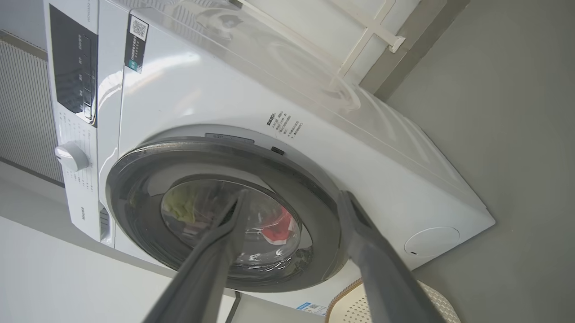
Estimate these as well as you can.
Between point [347, 313] and point [116, 81], the greater distance from the camera belongs to point [347, 313].
Of point [396, 24] and point [121, 22], the shallower in depth is point [121, 22].
Relative to point [107, 17], point [424, 178] is further back by 83 mm.
